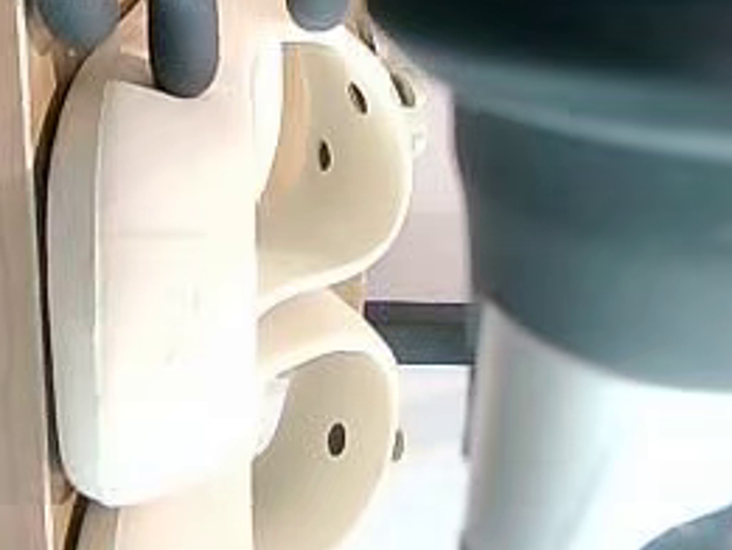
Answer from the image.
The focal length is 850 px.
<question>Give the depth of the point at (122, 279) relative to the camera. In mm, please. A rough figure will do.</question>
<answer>121</answer>
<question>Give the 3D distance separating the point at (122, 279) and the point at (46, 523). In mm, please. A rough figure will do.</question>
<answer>42</answer>
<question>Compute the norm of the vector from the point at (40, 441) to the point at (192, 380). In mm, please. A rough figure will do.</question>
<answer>25</answer>
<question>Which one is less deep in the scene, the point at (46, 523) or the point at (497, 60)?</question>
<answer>point at (497, 60)</answer>
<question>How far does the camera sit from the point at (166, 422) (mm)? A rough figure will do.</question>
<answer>131</answer>
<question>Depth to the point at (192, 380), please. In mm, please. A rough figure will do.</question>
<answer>132</answer>
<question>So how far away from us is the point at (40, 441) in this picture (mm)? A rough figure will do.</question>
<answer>128</answer>
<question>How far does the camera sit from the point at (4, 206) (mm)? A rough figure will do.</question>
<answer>116</answer>
